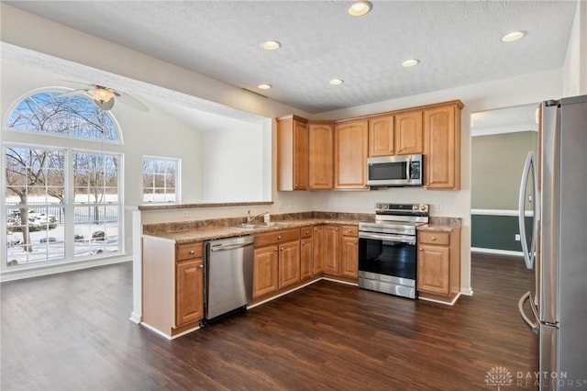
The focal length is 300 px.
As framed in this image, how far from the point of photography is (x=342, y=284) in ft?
14.6

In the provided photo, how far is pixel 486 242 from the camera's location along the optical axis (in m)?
6.48

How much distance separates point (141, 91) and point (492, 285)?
5237 mm

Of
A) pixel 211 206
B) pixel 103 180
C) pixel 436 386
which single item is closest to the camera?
pixel 436 386

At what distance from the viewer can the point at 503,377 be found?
2.20 m

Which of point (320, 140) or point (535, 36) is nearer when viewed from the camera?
point (535, 36)

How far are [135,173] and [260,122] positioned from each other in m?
3.27

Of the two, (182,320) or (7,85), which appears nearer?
(182,320)

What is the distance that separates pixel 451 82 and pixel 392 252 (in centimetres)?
232

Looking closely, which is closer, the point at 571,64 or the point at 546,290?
the point at 546,290

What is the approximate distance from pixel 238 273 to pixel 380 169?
2.43 meters

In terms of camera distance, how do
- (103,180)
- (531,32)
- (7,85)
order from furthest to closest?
(103,180)
(7,85)
(531,32)

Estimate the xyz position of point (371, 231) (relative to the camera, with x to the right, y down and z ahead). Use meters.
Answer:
(1.06, 0.50, 4.15)

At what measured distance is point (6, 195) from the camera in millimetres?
4840

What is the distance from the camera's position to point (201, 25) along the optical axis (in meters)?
2.49

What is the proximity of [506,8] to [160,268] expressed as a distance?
3621 millimetres

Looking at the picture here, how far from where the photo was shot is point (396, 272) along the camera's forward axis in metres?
3.96

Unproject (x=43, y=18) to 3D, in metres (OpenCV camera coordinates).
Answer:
(-2.00, -1.41, 2.42)

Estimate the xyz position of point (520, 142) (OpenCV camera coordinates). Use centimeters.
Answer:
(458, -106, 610)

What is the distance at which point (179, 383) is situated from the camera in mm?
2131

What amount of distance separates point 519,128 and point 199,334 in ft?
22.5

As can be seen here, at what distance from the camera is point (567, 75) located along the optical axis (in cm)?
299

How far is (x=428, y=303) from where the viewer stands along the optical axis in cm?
371
